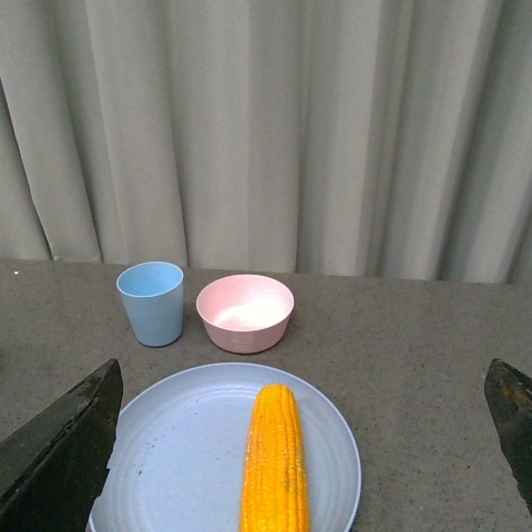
**Question:** I want to know the distance between the gripper fingertips and the corn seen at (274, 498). Tell me briefly.
**Answer:** Something like 257 mm.

